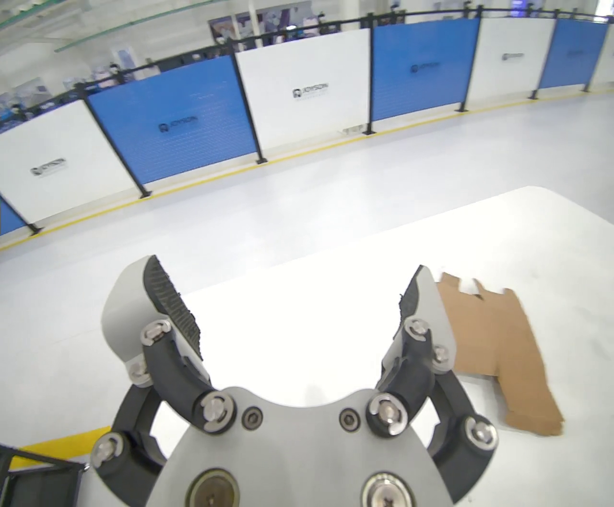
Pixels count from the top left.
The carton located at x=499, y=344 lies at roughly 30 cm from the camera.
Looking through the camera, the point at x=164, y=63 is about 196 cm away.
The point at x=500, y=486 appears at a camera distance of 22 cm.
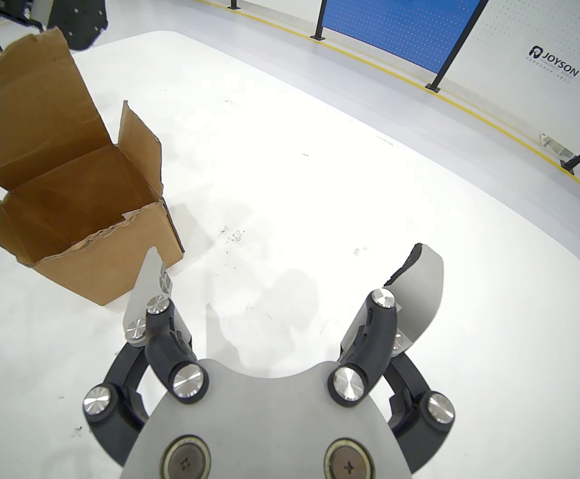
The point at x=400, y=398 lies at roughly 8 cm from the camera.
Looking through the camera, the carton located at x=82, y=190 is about 18 cm away.
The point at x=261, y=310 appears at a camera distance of 20 cm.
